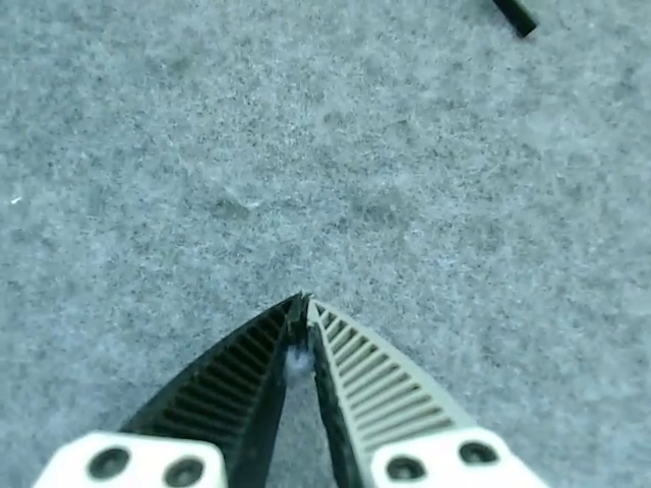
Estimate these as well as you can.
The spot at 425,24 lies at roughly 14.2 centimeters from the camera.
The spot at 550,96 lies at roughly 14.0 centimeters from the camera.
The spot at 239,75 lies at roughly 14.7 centimeters from the camera.
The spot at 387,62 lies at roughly 14.2 centimeters from the camera.
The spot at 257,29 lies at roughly 14.3 centimeters from the camera.
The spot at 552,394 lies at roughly 13.9 centimeters from the camera.
